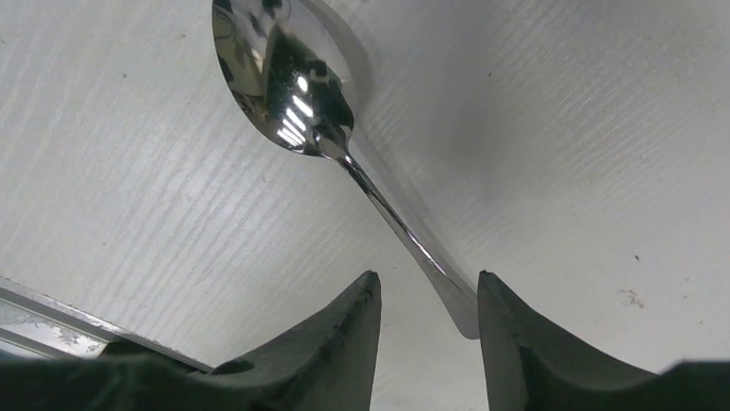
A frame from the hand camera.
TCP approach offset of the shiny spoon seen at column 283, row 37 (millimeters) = 42
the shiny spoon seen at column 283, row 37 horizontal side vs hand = left
